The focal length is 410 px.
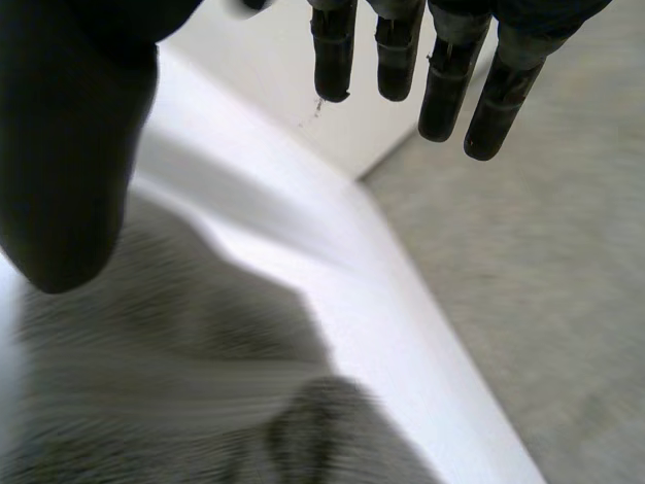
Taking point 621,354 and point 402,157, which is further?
point 402,157

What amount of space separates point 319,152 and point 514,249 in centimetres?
39.6

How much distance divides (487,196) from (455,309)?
0.688 ft

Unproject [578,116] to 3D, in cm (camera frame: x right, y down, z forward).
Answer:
(42.0, -20.6, 66.4)

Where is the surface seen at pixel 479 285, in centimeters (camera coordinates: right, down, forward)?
(26.3, 7.3, 68.3)

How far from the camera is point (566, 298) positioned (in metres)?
0.596

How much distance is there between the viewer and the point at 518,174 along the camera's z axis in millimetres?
698

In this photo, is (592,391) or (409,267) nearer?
(592,391)

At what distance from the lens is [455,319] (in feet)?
2.255

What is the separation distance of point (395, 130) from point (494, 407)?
0.547m

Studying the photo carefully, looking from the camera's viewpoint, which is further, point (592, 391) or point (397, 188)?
point (397, 188)

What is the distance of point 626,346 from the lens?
534 mm

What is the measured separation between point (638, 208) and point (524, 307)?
0.680 ft

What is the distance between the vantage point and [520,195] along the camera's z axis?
686mm

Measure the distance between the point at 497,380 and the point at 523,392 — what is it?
1.55 inches

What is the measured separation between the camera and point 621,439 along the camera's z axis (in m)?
0.511

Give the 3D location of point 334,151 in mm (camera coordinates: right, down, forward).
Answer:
(24, -183, 824)

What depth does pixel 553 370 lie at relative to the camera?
578mm

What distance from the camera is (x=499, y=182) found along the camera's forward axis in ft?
2.350

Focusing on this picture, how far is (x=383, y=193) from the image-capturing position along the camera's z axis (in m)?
0.873

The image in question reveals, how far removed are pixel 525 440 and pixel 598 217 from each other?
1.114 ft
